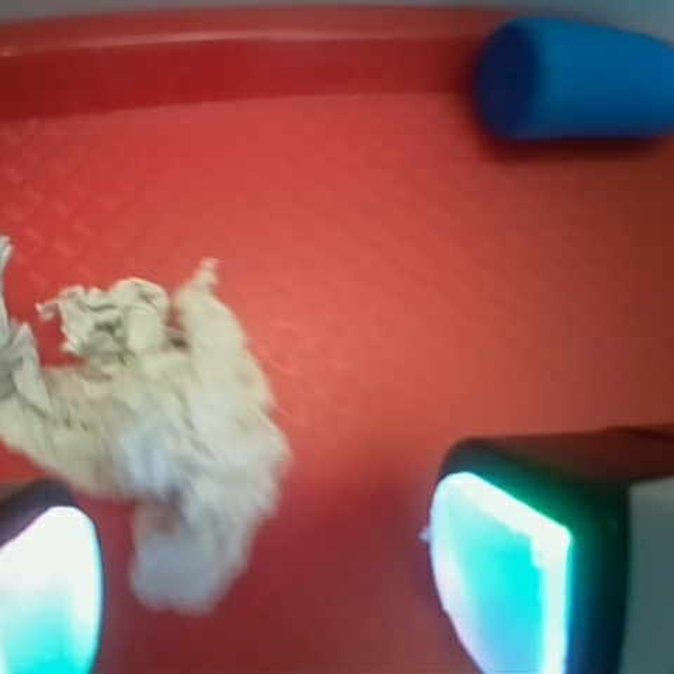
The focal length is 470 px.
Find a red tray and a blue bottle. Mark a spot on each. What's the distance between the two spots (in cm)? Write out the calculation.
Red tray: at (437, 284), depth ≈ 12.2 cm
Blue bottle: at (555, 77), depth ≈ 11.1 cm
Offset in the image plane ≈ 6.0 cm
Depth offset = 12.2 - 11.1 = 1.1 cm
Straight-line distance = sqrt(offset in the image plane^2 + depth offset^2) = sqrt(6.0^2 + 1.1^2) = 6.1 cm
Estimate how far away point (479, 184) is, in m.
0.131
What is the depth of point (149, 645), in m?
0.095
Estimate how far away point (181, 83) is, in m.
0.118
